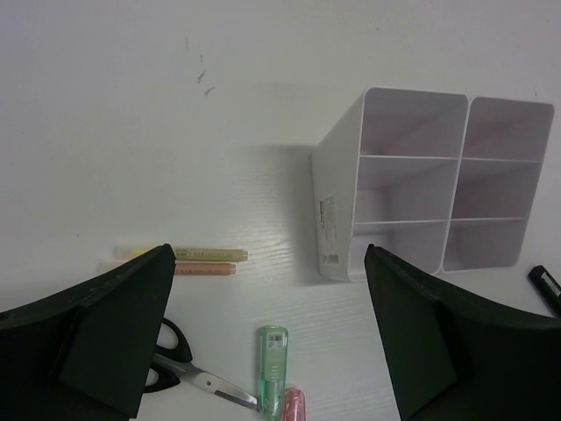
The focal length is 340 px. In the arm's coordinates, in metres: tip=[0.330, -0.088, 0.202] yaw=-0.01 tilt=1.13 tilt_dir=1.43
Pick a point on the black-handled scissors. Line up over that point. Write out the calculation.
Black-handled scissors: pixel (173, 367)
Where the gripper would land: (222, 276)
Offset right in the picture ≈ -0.040 m
Offset up in the picture ≈ -0.081 m
Picture right, in the arm's axes = (cos(yaw), sin(yaw)) = (cos(-0.01), sin(-0.01)) = (1.000, -0.010)
Picture up, in the arm's axes = (-sin(yaw), cos(yaw)) = (0.010, 1.000)
Move = offset right · picture right + offset up · picture up = -0.040 · (1.000, -0.010) + (-0.081) · (0.010, 1.000) = (-0.041, -0.081) m
New position = tip + move = (0.330, -0.088) + (-0.041, -0.081) = (0.289, -0.169) m
Distance to move = √((-0.041)² + (-0.081)²) = 0.091 m
Already lined up (within 0.02 m)? 0.091 ≥ 0.02, so no
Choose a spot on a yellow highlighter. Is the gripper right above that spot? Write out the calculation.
Yellow highlighter: pixel (124, 253)
Where the gripper would land: (222, 276)
Offset right in the picture ≈ -0.090 m
Offset up in the picture ≈ 0.019 m
Picture right, in the arm's axes = (cos(yaw), sin(yaw)) = (cos(-0.01), sin(-0.01)) = (1.000, -0.010)
Picture up, in the arm's axes = (-sin(yaw), cos(yaw)) = (0.010, 1.000)
Move = offset right · picture right + offset up · picture up = -0.090 · (1.000, -0.010) + 0.019 · (0.010, 1.000) = (-0.090, 0.020) m
New position = tip + move = (0.330, -0.088) + (-0.090, 0.020) = (0.240, -0.068) m
Distance to move = √((-0.090)² + 0.020²) = 0.092 m
Lined up (within 0.02 m)? 0.092 ≥ 0.02, so no
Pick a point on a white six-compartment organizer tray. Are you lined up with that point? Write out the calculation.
White six-compartment organizer tray: pixel (427, 175)
Where the gripper would land: (222, 276)
Offset right in the picture ≈ 0.182 m
Offset up in the picture ≈ 0.090 m
Picture right, in the arm's axes = (cos(yaw), sin(yaw)) = (cos(-0.01), sin(-0.01)) = (1.000, -0.010)
Picture up, in the arm's axes = (-sin(yaw), cos(yaw)) = (0.010, 1.000)
Move = offset right · picture right + offset up · picture up = 0.182 · (1.000, -0.010) + 0.090 · (0.010, 1.000) = (0.183, 0.088) m
New position = tip + move = (0.330, -0.088) + (0.183, 0.088) = (0.513, 0.000) m
Distance to move = √(0.183² + 0.088²) = 0.203 m
Lined up (within 0.02 m)? 0.203 ≥ 0.02, so no
